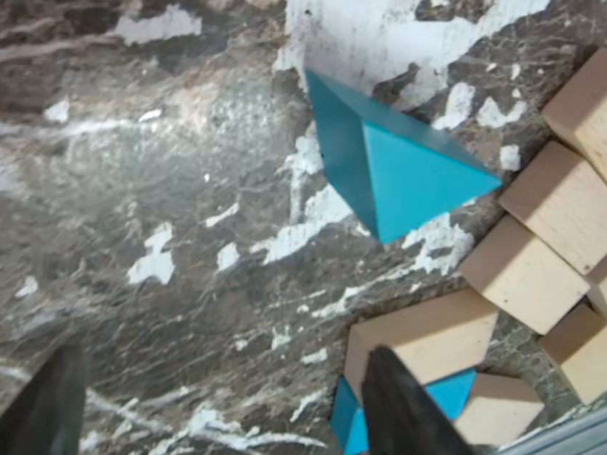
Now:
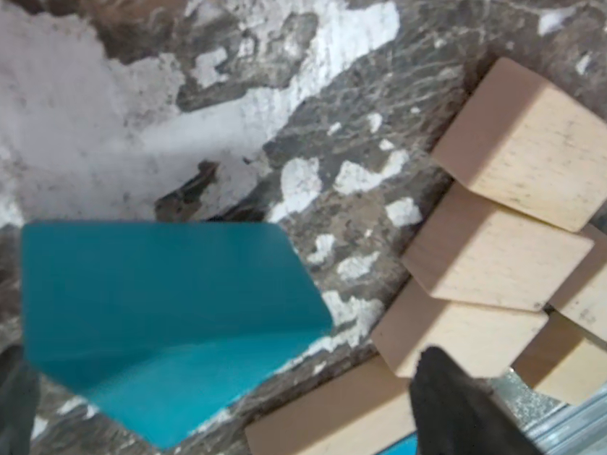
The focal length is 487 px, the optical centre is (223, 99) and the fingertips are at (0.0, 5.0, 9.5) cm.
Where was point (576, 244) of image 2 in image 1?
out of view
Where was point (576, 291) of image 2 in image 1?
out of view
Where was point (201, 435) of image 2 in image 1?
[319, 321]
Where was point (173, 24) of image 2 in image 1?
out of view
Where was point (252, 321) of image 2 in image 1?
[456, 156]
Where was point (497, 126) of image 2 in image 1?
[598, 89]
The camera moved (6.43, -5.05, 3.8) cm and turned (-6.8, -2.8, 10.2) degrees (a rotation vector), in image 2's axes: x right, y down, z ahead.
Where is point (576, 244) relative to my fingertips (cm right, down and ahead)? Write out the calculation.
Same point in image 1: out of view, so can't triangulate
Depth by eye ≈ 15.0 cm
Right of the camera ≈ 10.9 cm
Down from the camera ≈ 4.2 cm
From the fingertips = (right, down, depth) - fingertips = (10.9, 4.2, 15.0) - (0.0, 5.0, 9.5) = (10.9, -0.8, 5.5) cm
Would the fingertips close on that exact spot? no
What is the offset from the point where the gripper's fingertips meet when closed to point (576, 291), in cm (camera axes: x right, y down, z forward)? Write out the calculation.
Same point in image 1: out of view, so can't triangulate
Depth by eye ≈ 16.9 cm
Right of the camera ≈ 12.3 cm
Down from the camera ≈ 6.3 cm
From the fingertips = (right, down, depth) - fingertips = (12.3, 6.3, 16.9) - (0.0, 5.0, 9.5) = (12.3, 1.3, 7.4) cm
Would the fingertips close on that exact spot? no
